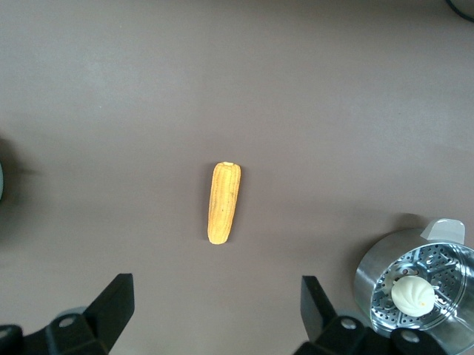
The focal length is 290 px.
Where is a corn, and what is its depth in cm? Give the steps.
Position in the image: (226, 177)
Edge pixels: (216, 243), (228, 162)
Size in the image = √((228 - 216)² + (243 - 162)²) = 82 px
Real size ≈ 15.3 cm
Depth = focal length · real size / size in the image = 290 · 15.3 / 82 = 54.1 cm
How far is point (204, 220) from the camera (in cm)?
56.5
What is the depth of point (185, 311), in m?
0.60
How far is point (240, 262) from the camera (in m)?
0.58
